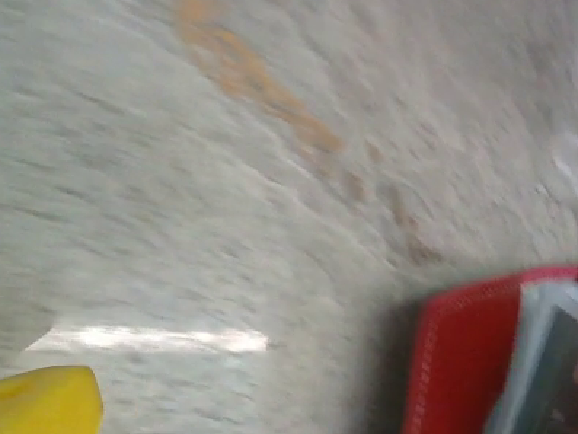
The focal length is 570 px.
- gap fingertips the dark lettered card at <569, 408>: 10.9 centimetres.
